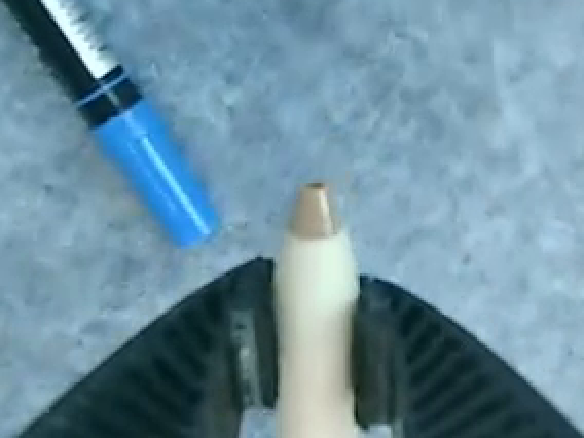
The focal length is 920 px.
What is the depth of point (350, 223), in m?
0.161
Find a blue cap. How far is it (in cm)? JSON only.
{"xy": [136, 142], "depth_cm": 14.8}
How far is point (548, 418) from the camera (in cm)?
9.8
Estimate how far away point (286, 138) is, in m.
0.157
